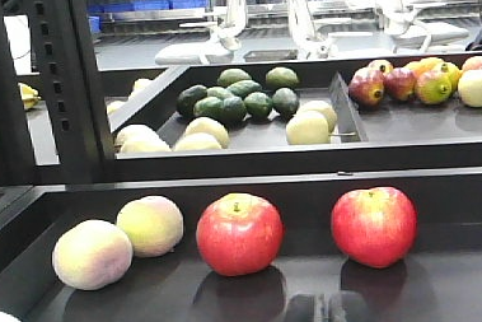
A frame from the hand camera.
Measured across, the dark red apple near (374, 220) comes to 9.7 cm.
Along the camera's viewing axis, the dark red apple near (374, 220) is 69.2 cm out.
